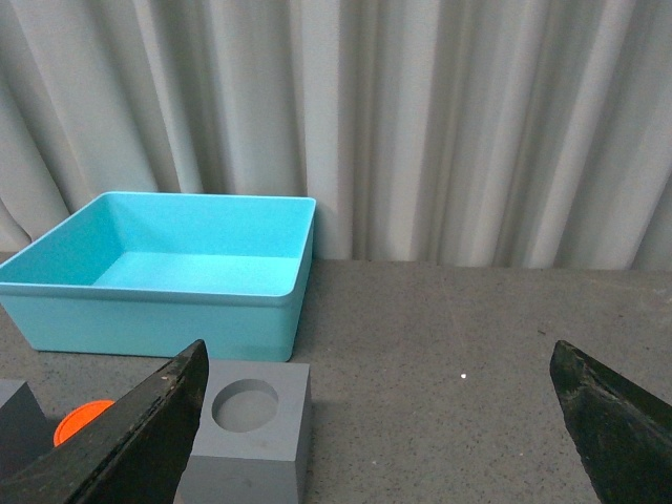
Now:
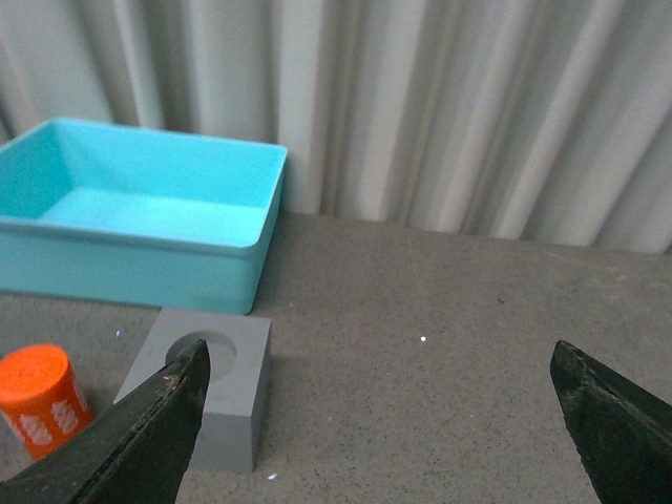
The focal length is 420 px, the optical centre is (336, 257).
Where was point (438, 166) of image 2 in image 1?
[464, 203]
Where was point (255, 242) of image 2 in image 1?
[291, 290]
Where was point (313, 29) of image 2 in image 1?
[332, 90]
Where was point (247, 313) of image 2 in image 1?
[287, 360]
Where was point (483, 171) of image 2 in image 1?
[509, 204]
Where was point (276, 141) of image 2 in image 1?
[305, 192]
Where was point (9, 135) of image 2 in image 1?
[68, 210]
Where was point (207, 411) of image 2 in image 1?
[252, 456]
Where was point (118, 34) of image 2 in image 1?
[159, 113]
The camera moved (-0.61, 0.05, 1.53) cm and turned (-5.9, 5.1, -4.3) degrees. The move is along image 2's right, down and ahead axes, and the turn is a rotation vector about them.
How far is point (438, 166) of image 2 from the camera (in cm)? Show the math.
Same point in image 1: (464, 203)
Lens distortion: small
Corrected for the turn = (464, 203) rotated by (5.9, -5.1, 4.3) degrees = (431, 168)
Shift in x = 431 - 438 = -7 px, too small to triangulate
Depth by eye ~ 61.0 cm
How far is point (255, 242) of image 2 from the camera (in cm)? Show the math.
Same point in image 1: (291, 290)
Lens distortion: small
Corrected for the turn = (291, 290) rotated by (5.9, -5.1, 4.3) degrees = (252, 242)
Shift in x = 252 - 255 = -3 px, too small to triangulate
Depth by eye ~ 38.0 cm
